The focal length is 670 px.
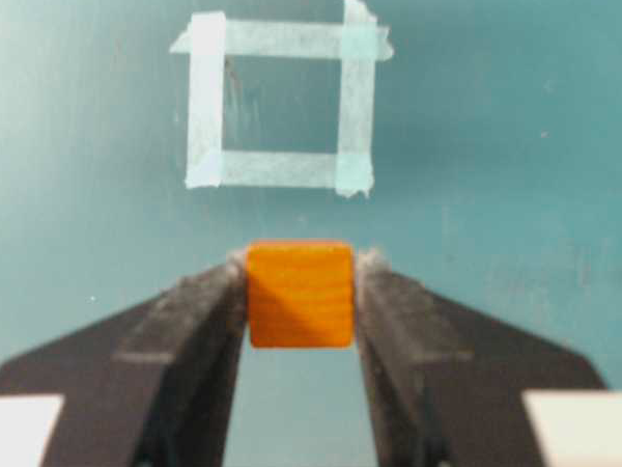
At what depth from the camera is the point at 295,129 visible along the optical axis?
23.8 cm

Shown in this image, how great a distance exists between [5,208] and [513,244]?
0.587ft

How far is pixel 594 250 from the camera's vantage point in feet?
0.807

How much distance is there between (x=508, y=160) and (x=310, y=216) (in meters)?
0.074

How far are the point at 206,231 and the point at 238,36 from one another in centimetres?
6.9

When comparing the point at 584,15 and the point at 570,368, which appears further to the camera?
the point at 584,15

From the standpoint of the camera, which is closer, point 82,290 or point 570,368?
point 570,368

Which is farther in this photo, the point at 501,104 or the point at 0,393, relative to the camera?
the point at 501,104

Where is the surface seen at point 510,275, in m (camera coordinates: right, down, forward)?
(0.072, 0.015, 0.244)

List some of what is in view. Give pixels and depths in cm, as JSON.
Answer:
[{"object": "block", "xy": [299, 294], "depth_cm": 14.5}]

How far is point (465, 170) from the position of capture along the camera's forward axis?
0.243 metres

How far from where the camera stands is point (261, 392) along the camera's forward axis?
23.8 cm

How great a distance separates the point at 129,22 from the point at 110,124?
3.6 centimetres

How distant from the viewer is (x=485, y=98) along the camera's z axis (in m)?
0.243

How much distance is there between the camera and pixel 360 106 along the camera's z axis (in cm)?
24.0

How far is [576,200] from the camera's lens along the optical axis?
0.806ft

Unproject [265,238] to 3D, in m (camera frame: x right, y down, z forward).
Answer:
(-0.016, 0.002, 0.237)

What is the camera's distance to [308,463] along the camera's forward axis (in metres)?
0.240
